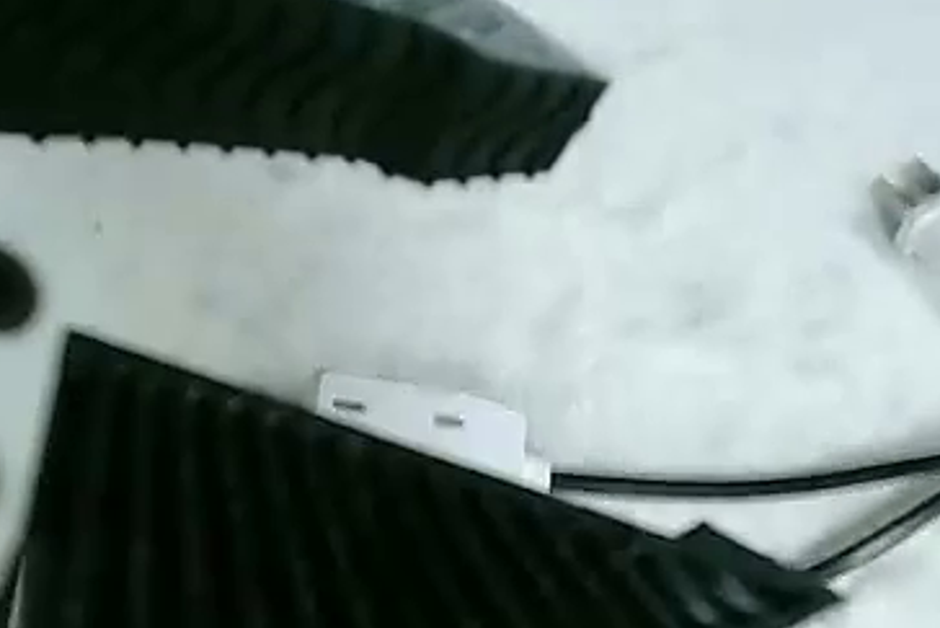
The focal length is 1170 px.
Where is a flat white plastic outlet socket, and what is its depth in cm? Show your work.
Location: (429, 422)
Edge pixels: (319, 384), (524, 447)
Apparent span = sqrt((524 - 319)^2 + (447 - 384)^2) = 214 px
Actual span: about 4.9 cm
Depth = focal length * actual span / apparent span = 1170 * 4.9 / 214 = 26.8 cm
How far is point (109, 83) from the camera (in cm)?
8.9
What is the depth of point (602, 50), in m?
0.310
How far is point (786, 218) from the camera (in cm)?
29.6
